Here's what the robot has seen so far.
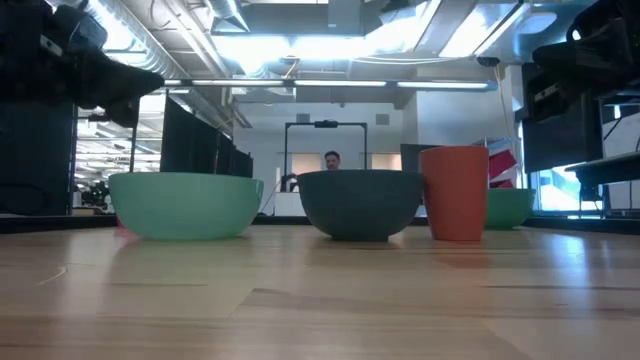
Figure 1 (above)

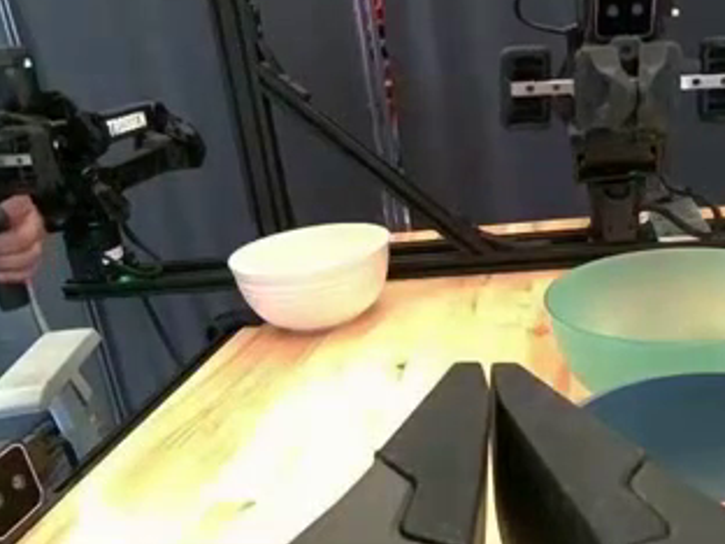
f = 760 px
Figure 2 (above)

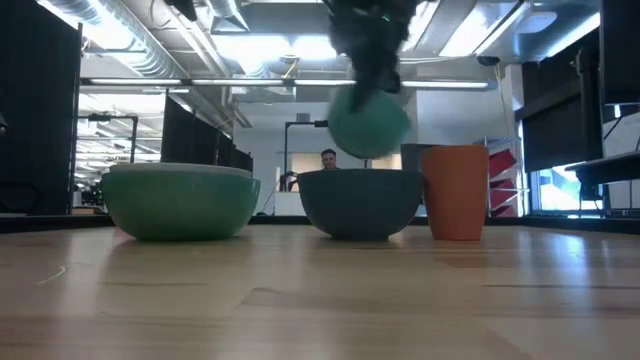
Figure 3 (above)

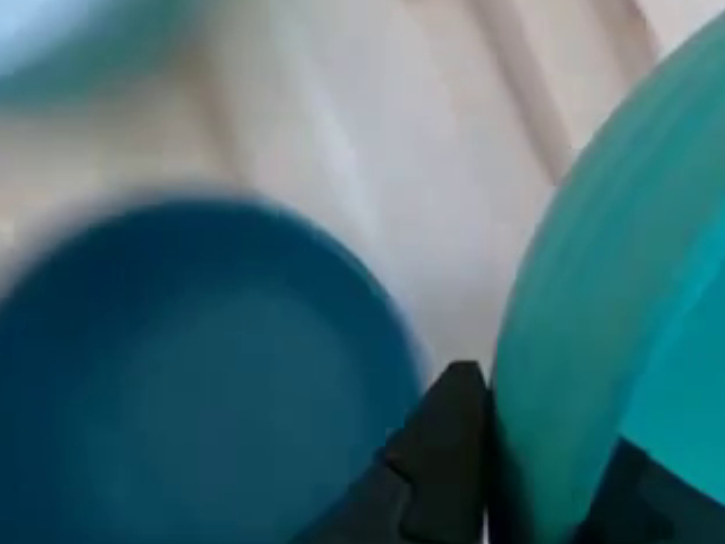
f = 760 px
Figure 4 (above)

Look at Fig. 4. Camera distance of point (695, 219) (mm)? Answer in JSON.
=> {"estimate_mm": 65}
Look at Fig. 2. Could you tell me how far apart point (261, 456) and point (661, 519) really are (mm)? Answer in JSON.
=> {"estimate_mm": 456}
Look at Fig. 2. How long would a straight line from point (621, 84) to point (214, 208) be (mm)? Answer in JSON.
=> {"estimate_mm": 1424}
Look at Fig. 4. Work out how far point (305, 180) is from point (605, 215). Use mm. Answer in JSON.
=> {"estimate_mm": 202}
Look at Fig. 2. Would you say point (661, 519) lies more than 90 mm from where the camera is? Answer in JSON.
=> {"estimate": false}
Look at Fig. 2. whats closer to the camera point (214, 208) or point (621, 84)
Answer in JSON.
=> {"estimate": "point (621, 84)"}
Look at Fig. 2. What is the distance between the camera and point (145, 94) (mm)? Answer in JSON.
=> {"estimate_mm": 1794}
